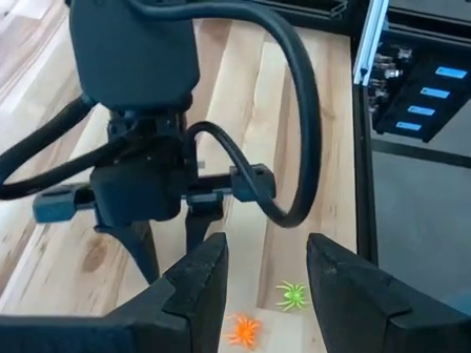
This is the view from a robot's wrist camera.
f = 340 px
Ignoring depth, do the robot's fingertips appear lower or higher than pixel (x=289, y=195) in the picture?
Lower.

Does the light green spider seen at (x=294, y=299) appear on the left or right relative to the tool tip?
Right.

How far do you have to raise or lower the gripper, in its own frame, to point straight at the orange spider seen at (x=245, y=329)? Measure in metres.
0.159 metres down.

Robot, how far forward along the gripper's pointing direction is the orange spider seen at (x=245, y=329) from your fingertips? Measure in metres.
0.142 metres.

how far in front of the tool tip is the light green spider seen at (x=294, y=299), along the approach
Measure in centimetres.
16.5 centimetres.

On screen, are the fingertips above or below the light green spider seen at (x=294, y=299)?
Above.

